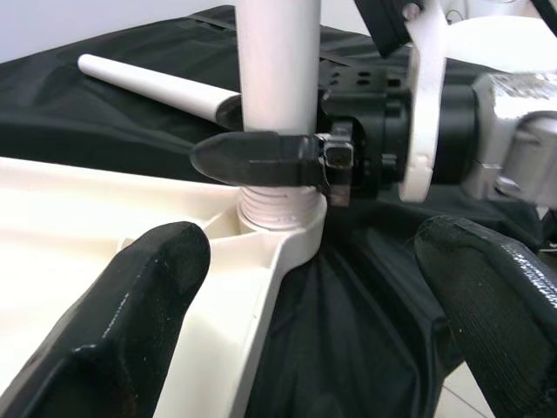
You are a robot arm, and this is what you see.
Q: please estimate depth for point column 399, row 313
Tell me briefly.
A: Somewhere near 156 millimeters.
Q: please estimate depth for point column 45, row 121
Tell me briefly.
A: Somewhere near 252 millimeters.
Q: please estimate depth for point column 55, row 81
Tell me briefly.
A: Somewhere near 307 millimeters.
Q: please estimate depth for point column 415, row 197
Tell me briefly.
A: Somewhere near 153 millimeters.
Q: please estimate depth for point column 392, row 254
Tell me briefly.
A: Somewhere near 177 millimeters.
